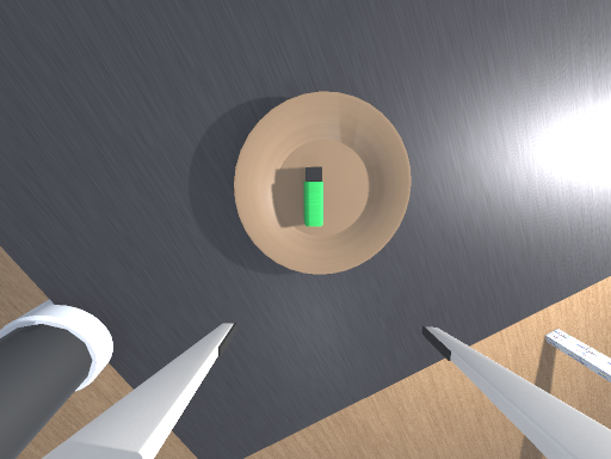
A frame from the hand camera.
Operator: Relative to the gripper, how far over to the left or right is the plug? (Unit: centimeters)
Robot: 0.7 to the left
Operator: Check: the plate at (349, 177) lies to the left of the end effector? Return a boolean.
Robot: false
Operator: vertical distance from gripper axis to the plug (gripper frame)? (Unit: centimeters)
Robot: 8.2 up
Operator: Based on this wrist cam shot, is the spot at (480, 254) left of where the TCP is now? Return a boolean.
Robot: false
